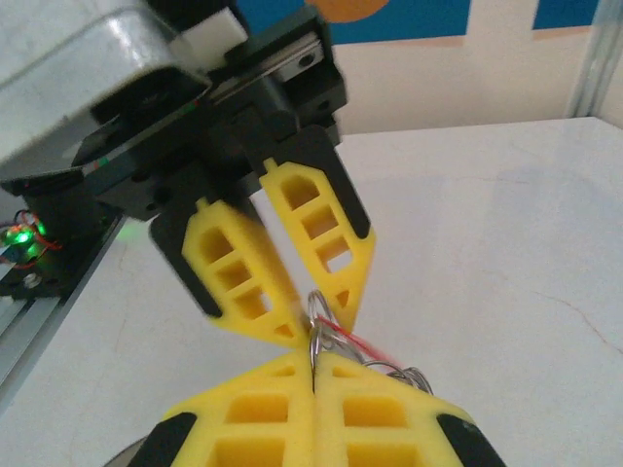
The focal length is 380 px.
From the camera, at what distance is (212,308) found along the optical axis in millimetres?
128

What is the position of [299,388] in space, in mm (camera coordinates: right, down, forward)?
(-2, 29, 72)

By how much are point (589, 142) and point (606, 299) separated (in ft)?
1.154

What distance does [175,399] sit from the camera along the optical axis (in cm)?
25.0

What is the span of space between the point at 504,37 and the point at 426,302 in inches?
21.14

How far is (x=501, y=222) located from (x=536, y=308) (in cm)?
12.3

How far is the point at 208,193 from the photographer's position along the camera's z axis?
4.92 inches

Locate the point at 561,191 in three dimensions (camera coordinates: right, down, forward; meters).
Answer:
(0.290, -0.049, 0.437)

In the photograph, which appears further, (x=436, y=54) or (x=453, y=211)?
(x=436, y=54)

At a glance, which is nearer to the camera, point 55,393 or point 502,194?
point 55,393

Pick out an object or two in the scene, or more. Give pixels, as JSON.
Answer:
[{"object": "keyring", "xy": [312, 336]}]

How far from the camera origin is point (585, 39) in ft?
2.060

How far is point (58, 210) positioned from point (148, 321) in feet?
0.534

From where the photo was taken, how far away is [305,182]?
124mm

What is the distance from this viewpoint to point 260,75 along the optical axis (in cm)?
12.1

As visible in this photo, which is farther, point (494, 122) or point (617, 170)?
point (494, 122)

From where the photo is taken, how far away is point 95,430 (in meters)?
0.235

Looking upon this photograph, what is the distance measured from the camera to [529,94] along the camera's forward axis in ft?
2.211
